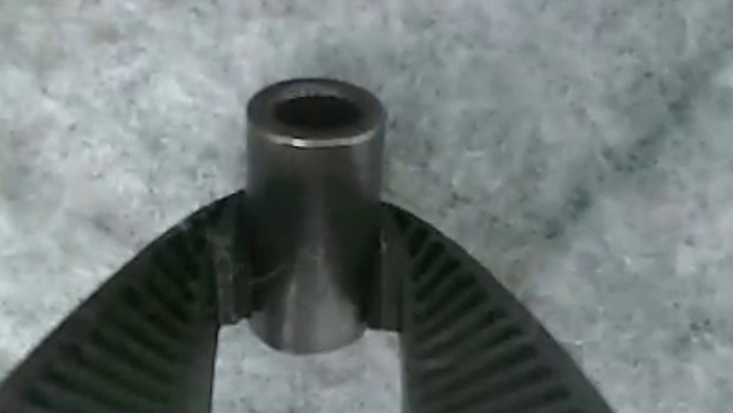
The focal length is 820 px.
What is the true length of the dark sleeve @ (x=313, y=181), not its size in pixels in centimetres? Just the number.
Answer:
3.8
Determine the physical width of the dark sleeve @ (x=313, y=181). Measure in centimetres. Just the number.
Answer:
1.7
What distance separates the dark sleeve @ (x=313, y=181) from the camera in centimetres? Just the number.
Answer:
10.3
